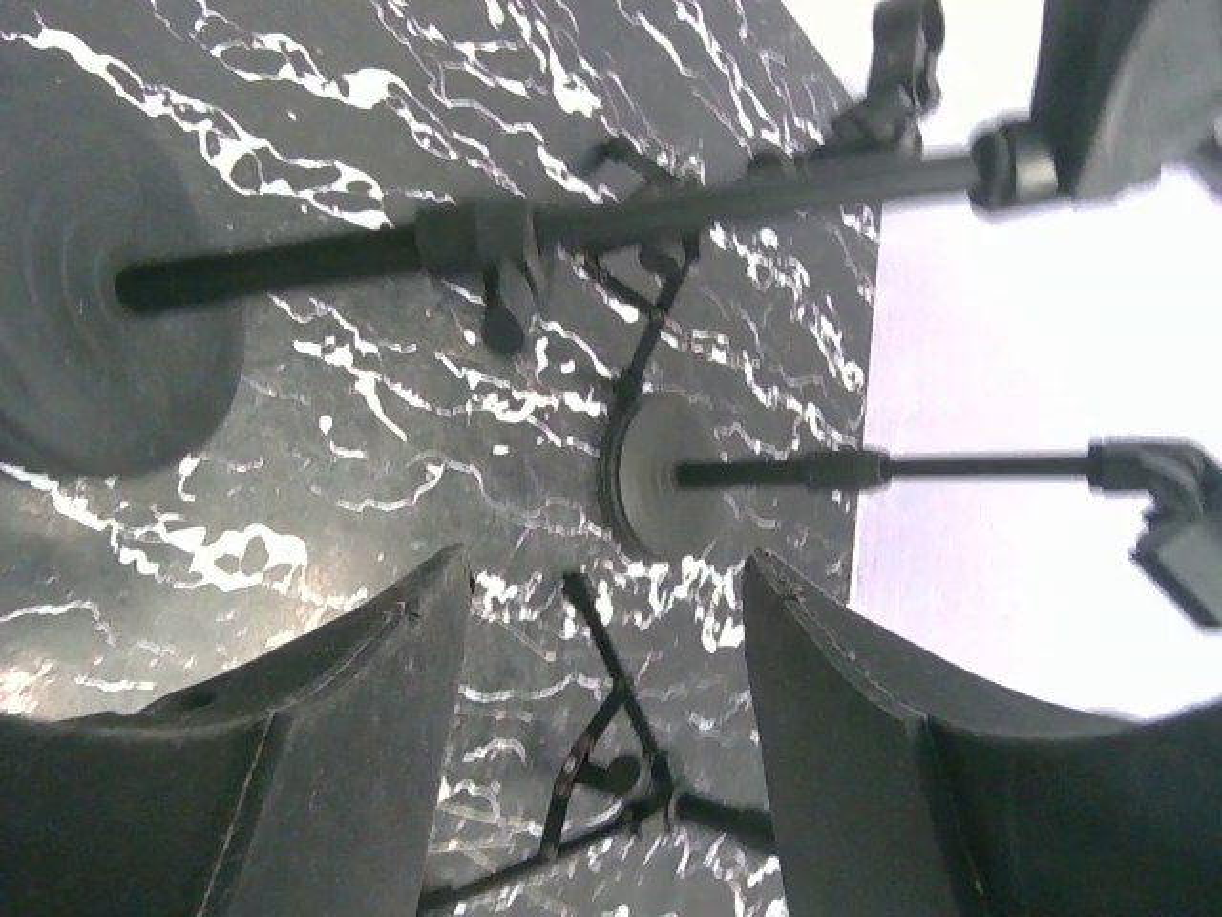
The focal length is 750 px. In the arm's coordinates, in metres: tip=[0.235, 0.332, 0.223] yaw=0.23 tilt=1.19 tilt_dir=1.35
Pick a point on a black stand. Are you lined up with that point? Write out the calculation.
Black stand: pixel (646, 784)
Spot straight below the gripper: (215, 560)
Offset right in the image ≈ 0.164 m
Offset up in the image ≈ -0.101 m
Image right, in the arm's axes = (cos(yaw), sin(yaw)) = (cos(0.23), sin(0.23)) = (0.974, 0.228)
Image up, in the arm's axes = (-sin(yaw), cos(yaw)) = (-0.228, 0.974)
Move = offset right · image right + offset up · image up = 0.164 · (0.974, 0.228) + (-0.101) · (-0.228, 0.974) = (0.183, -0.061) m
Target = tip + move = (0.235, 0.332) + (0.183, -0.061) = (0.418, 0.271) m
Distance to move = √(0.183² + (-0.061)²) = 0.193 m
Lined up (within 0.02 m)? 0.193 ≥ 0.02, so no
